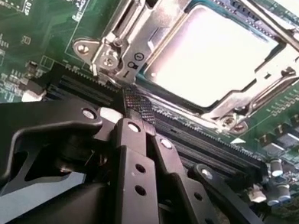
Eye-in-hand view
Question: If you stretched a string from the lever rod @ 273,24 straight to the cover @ 140,1, how long would it be? (in cm)
Answer: ~5.1cm

Question: If you stretched a string from the chip @ 212,43 straight to pixel 129,195, how long would it be? (in cm)
Answer: ~7.5cm

Question: If you stretched a string from pixel 135,109 straight to pixel 207,181, how long would it be? (in cm)
Answer: ~5.3cm

Question: If you stretched a string from pixel 128,214 straight to pixel 28,166, how long would it be? (in cm)
Answer: ~4.1cm

Question: If you stretched a string from pixel 128,3 straight to pixel 253,31, how long would it be? (in cm)
Answer: ~5.0cm

